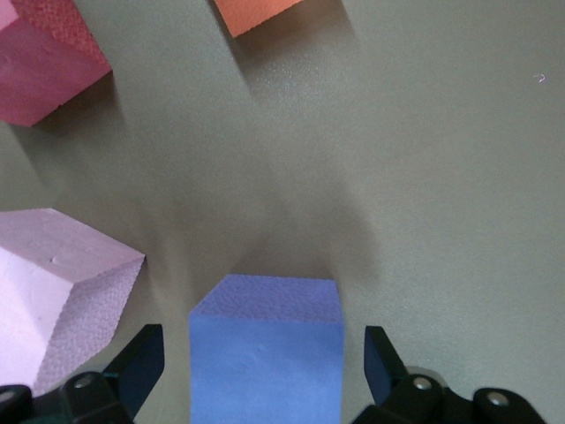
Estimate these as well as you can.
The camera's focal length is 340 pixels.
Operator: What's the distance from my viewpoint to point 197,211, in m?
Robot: 0.189 m.
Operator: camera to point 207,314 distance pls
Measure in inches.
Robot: Its depth is about 5.1 in.
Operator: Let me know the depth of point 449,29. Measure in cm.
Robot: Close to 17.0 cm.
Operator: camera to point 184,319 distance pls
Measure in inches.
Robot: Around 7.7 in.
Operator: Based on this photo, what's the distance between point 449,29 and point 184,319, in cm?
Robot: I get 20.9 cm.
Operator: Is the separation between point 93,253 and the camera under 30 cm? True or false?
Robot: true
